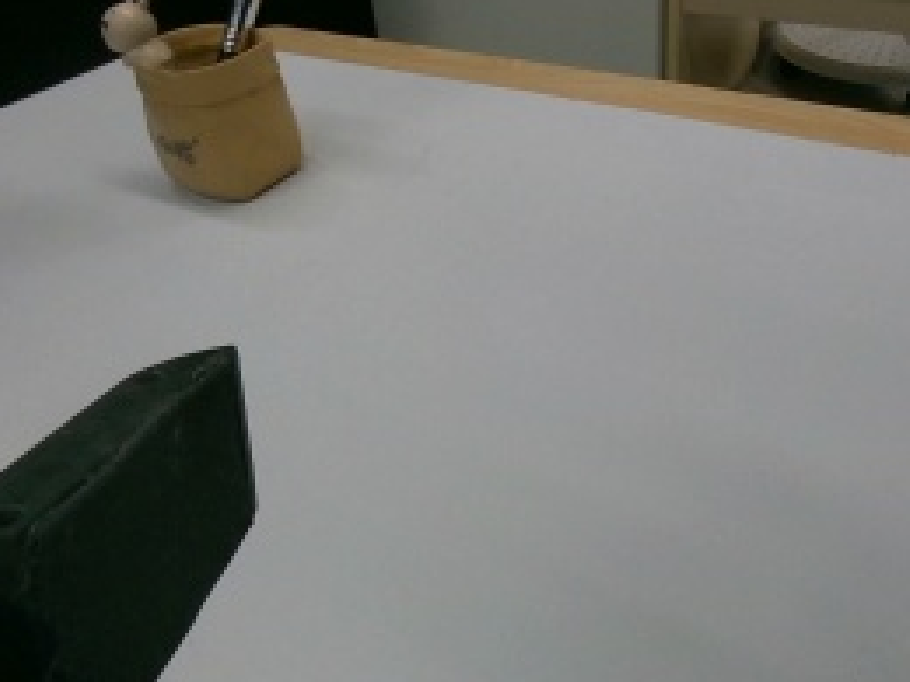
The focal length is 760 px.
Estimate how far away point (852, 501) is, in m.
0.242
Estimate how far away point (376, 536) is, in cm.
24.6
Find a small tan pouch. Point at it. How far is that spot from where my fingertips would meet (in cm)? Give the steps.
Where the fingertips would meet: at (598, 367), depth ~ 11.2 cm
Small tan pouch: at (222, 120), depth ~ 39.8 cm
Forward = object depth - fingertip depth = 39.8 - 11.2 = 28.6 cm
Right of the fingertips ~ -17.5 cm
Down from the fingertips ~ -11.3 cm
Total distance = sqrt(forward**2 + right**2 + down**2) = sqrt(28.6**2 + (-17.5)**2 + (-11.3)**2) = 35.4 cm
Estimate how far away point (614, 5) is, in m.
1.527
